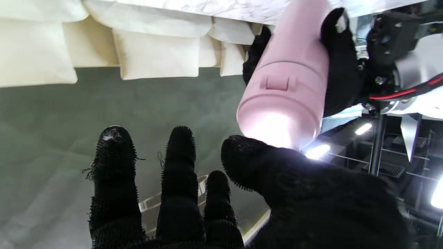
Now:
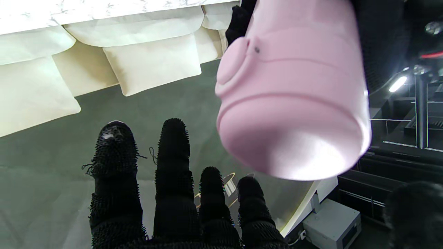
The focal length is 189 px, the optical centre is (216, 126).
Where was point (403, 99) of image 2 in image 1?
[365, 142]
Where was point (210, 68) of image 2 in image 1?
[207, 73]
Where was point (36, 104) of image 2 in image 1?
[34, 65]
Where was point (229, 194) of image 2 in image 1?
[199, 194]
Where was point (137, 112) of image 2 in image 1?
[130, 97]
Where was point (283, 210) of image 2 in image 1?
[245, 220]
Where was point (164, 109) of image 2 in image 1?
[156, 101]
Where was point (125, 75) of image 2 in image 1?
[127, 59]
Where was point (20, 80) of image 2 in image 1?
[25, 38]
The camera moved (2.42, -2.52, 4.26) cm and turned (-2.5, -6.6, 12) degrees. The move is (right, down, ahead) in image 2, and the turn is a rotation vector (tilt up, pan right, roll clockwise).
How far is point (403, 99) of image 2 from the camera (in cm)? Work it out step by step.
Match in image 1: (365, 142)
Lens distortion: small
Corrected for the turn = (365, 142) rotated by (2.5, 6.6, -12) degrees = (403, 98)
Shift in y = 98 - 99 = -1 px, too small to triangulate
Depth by eye ≈ 352.5 cm
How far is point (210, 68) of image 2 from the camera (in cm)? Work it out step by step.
Match in image 1: (207, 73)
Lens distortion: small
Corrected for the turn = (207, 73) rotated by (2.5, 6.6, -12) degrees = (217, 65)
Shift in x = 217 - 210 = 7 px, too small to triangulate
Depth by eye ≈ 78.2 cm
